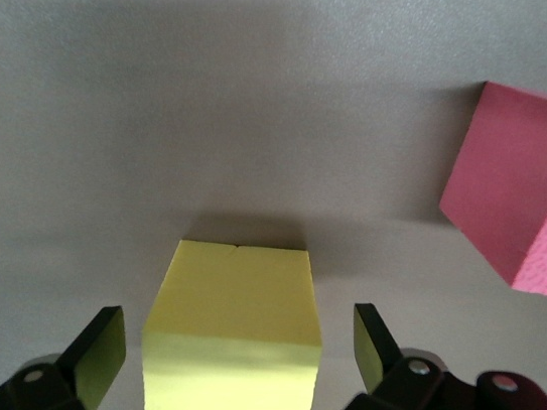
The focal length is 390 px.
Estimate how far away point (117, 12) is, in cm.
15.1
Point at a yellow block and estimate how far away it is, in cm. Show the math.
Pixel: (233, 334)
Edge pixels: (145, 325), (318, 325)
Size in the image = 318 − 145 = 173 px
Real size ≈ 6.1 cm
Depth = focal length × real size ÷ size in the image = 390 × 6.1 ÷ 173 = 13.8 cm
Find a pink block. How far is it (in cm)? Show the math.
Pixel: (515, 192)
Edge pixels: (512, 88), (512, 286)
Size in the image = 286 − 88 = 198 px
Real size ≈ 7.1 cm
Depth = focal length × real size ÷ size in the image = 390 × 7.1 ÷ 198 = 14.0 cm
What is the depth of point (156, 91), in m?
0.162
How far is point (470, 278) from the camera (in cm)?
19.0
